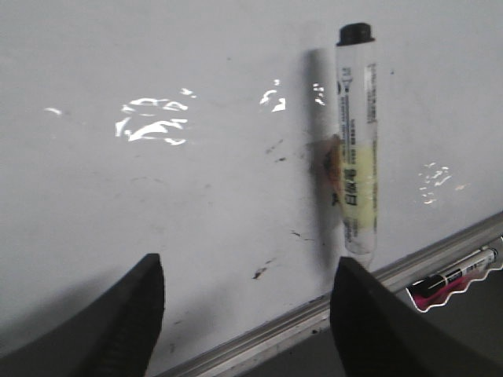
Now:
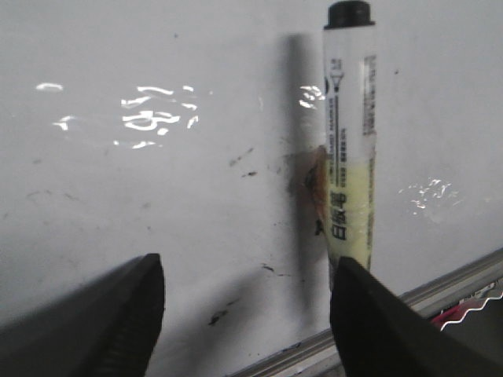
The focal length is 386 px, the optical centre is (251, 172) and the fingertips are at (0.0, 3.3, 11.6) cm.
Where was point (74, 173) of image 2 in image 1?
[160, 164]
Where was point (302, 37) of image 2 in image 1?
[318, 51]
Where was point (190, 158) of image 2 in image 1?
[238, 149]
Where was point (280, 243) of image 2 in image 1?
[305, 213]
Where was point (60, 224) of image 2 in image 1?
[151, 201]
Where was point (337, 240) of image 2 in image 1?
[350, 206]
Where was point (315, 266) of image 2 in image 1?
[333, 231]
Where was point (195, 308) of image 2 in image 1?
[242, 266]
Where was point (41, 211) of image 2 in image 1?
[139, 192]
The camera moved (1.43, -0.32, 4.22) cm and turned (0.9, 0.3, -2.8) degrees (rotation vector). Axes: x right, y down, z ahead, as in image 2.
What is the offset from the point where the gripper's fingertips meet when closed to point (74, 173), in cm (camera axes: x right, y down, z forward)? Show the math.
In image 1: (160, 164)
Lens distortion: small
Without the rotation = (160, 164) rotated by (-0.9, -0.3, 2.8) degrees = (158, 166)
Disparity in x = 158 − 74 = 84 px
Pixels from centre = 158 − 251 = -93 px
Depth = (focal length × move right − pixels from centre × move ahead) / disparity = (386 × 1.43 − (-93) × 4.22) / 84 = (551.98 − (-392.46)) / 84 = 944.44 / 84 = 11.2 cm
Right of the camera = (x − centre x) × depth / focal length = (74 − 251) × 11.2 / 386 = -5.1 cm
Down from the camera = (y − centre y) × depth / focal length = (173 − 172) × 11.2 / 386 = 0.0 cm
Offset = (right, down, depth) − fingertips = (-5.1, 0.0, 11.2) − (0.0, 3.3, 11.6) = (-5.1, -3.3, -0.4) cm
Would closing now pinch that exact spot? no
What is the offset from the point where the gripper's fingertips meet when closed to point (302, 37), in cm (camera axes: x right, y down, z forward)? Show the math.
In image 1: (318, 51)
Lens distortion: small
Without the rotation = (318, 51) rotated by (-0.9, -0.3, 2.8) degrees = (321, 61)
Disparity in y = 61 − 37 = 24 px
Pixels from centre = 61 − 172 = -111 px
Depth = (focal length × move down − pixels from centre × move ahead) / disparity = (386 × (-0.32) − (-111) × 4.22) / 24 = (-123.52 − (-468.42)) / 24 = 344.9 / 24 = 14.4 cm
Right of the camera = (x − centre x) × depth / focal length = (302 − 251) × 14.4 / 386 = 1.9 cm
Down from the camera = (y − centre y) × depth / focal length = (37 − 172) × 14.4 / 386 = -5.0 cm
Offset = (right, down, depth) − fingertips = (1.9, -5.0, 14.4) − (0.0, 3.3, 11.6) = (1.9, -8.3, 2.8) cm
Would closing now pinch that exact spot? no
